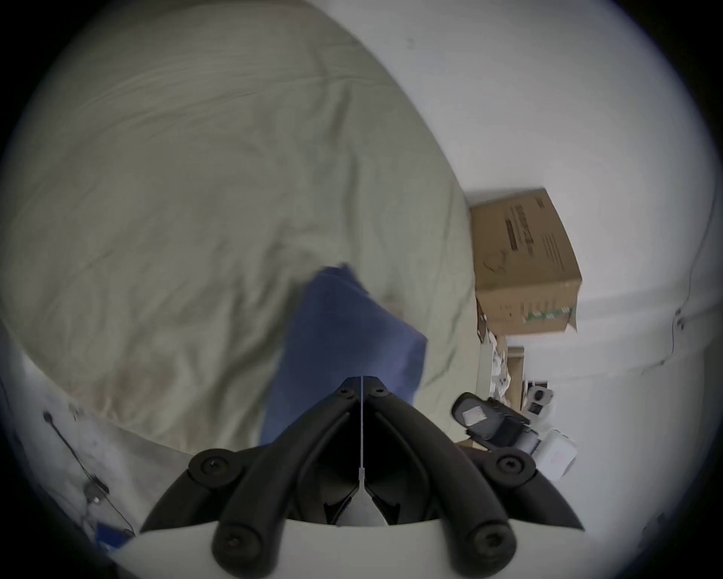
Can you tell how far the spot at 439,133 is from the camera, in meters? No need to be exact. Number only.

0.80

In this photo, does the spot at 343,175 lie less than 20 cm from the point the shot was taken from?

No.

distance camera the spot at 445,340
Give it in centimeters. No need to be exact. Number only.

48

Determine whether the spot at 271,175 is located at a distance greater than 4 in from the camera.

Yes.

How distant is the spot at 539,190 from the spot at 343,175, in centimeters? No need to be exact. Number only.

124

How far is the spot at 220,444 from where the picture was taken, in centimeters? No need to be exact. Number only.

11

